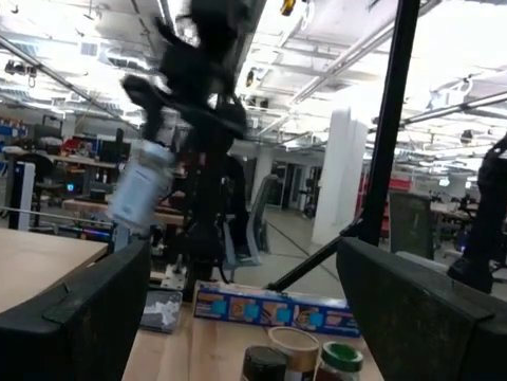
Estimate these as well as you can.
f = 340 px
required gripper move to reach the green-lidded jar @ [341, 358] ... 13.3cm to the right, 24.2cm down, 19.5cm forward
